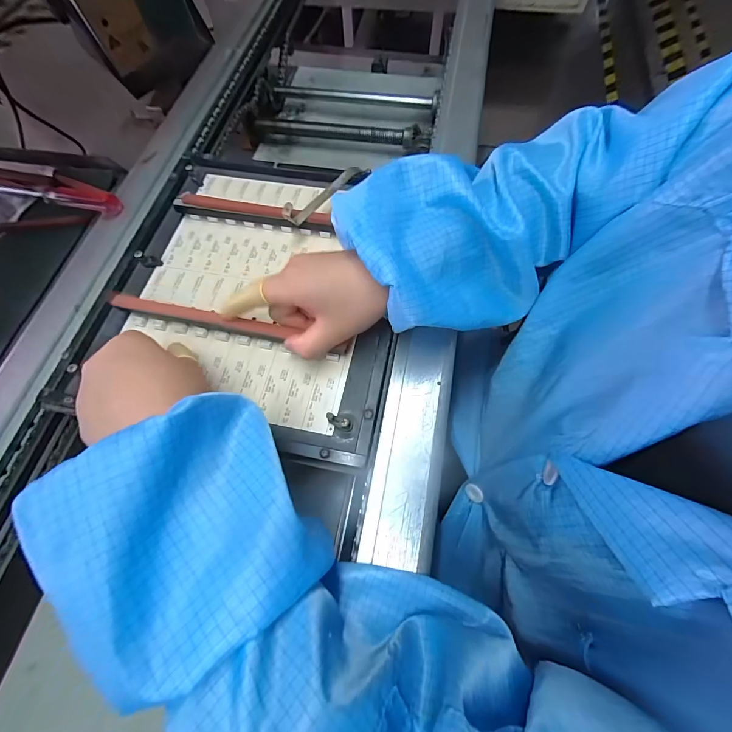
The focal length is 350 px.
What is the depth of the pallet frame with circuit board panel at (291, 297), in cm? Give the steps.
Endpoints: (77, 423), (385, 287)
Physical span ~ 31.3 cm
Span in pixels = sqrt((385 - 77)**2 + (423 - 287)**2) = 337 px
Depth = focal length * physical span / span in pixels = 350 * 31.3 / 337 = 32.5 cm
